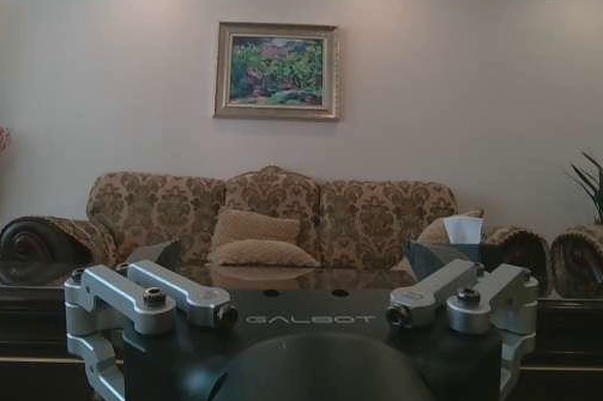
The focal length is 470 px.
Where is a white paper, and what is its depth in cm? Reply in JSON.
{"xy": [464, 230], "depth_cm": 115.0}
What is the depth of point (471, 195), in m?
2.916
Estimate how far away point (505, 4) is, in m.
3.225
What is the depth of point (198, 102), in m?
3.033
